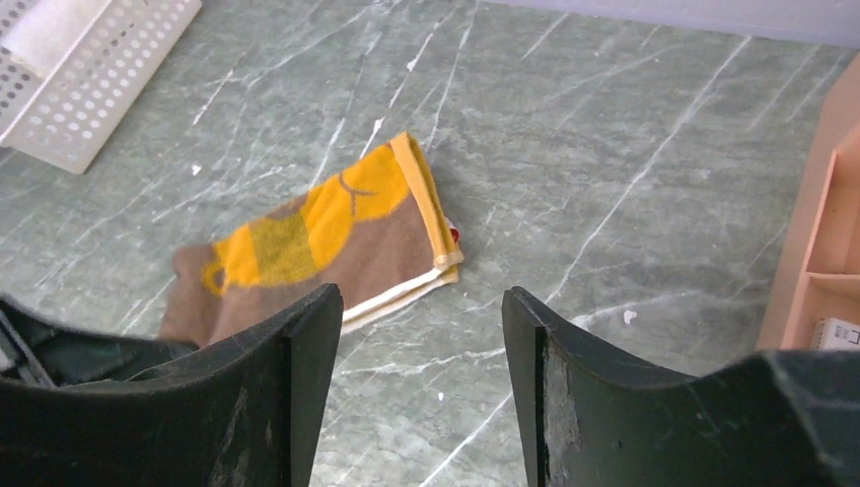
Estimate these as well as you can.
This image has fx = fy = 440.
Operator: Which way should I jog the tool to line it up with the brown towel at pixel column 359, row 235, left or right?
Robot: Left
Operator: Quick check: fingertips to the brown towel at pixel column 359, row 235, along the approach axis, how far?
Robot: 0.149 metres
